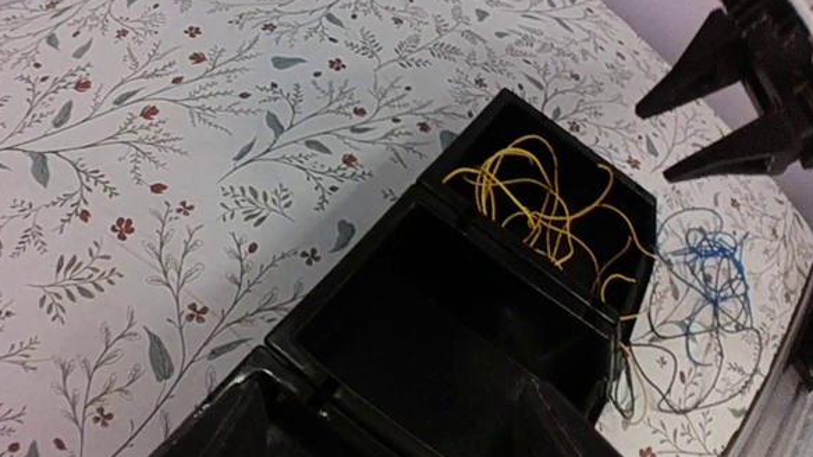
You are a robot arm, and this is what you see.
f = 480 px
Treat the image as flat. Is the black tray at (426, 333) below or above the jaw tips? The black tray at (426, 333) appears above the jaw tips in the image.
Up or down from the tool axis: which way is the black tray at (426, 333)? You'd move down.
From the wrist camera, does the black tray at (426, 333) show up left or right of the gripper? Right for the black tray at (426, 333).
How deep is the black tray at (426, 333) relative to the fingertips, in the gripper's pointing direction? Approximately 6.0 in.
